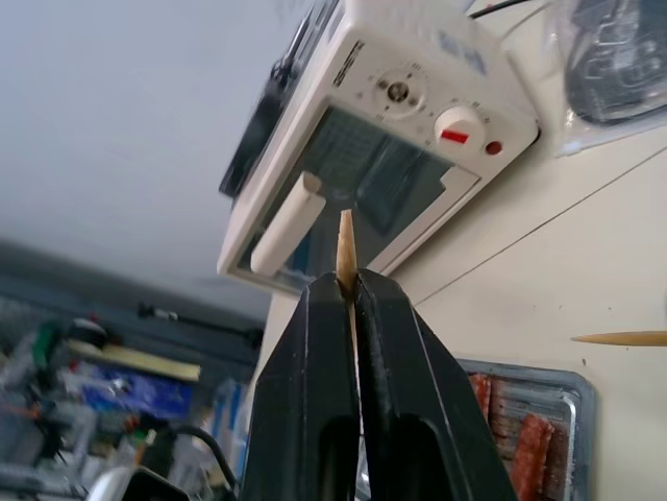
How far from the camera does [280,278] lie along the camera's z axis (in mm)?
489

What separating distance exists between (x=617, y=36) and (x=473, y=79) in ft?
0.315

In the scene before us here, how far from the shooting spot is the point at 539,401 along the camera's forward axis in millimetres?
267

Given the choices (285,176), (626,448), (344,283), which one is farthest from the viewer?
(285,176)

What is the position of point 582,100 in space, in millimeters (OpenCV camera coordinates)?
(198, -117, 318)

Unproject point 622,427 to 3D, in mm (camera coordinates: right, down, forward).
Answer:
(169, 101, 233)

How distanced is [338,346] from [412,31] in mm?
299

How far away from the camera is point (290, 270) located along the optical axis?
0.479 metres

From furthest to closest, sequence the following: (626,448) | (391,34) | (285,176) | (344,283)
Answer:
(285,176) → (391,34) → (626,448) → (344,283)

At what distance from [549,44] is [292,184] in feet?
0.927

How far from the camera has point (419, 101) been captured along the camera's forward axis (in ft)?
1.006

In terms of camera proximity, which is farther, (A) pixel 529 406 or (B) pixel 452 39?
(B) pixel 452 39

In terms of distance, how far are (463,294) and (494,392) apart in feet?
0.397

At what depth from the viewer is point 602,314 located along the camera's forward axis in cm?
26.8

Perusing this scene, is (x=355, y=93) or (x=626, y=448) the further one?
(x=355, y=93)

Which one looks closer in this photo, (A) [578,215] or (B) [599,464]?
(B) [599,464]

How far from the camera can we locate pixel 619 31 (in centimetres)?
28.0

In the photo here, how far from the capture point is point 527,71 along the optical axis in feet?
1.338

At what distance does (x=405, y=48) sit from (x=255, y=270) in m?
0.246

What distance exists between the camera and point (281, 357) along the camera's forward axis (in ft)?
0.223

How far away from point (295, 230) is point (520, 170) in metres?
0.218

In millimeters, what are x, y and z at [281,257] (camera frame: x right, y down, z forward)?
(-45, 7, 402)

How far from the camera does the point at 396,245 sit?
44.0 centimetres
